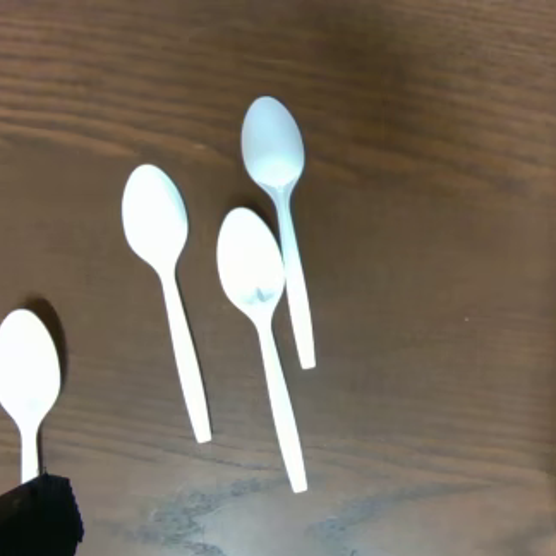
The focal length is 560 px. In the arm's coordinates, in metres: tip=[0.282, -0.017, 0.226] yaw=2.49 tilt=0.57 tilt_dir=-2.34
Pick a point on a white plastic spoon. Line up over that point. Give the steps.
White plastic spoon: pixel (270, 138)
Going straight down, the gripper lands at: (295, 408)
Gap right in the picture ≈ -0.019 m
Gap up in the picture ≈ 0.162 m
Picture right, in the arm's axes = (cos(yaw), sin(yaw)) = (cos(2.49), sin(2.49)) = (-0.795, 0.606)
Picture up, in the arm's axes = (-sin(yaw), cos(yaw)) = (-0.606, -0.795)
Move = gap right · picture right + gap up · picture up = -0.019 · (-0.795, 0.606) + 0.162 · (-0.606, -0.795) = (-0.083, -0.140) m
New position = tip + move = (0.282, -0.017) + (-0.083, -0.140) = (0.199, -0.157) m
Distance to move = √((-0.083)² + (-0.140)²) = 0.163 m
Lined up already (within 0.02 m)? 0.163 ≥ 0.02, so no
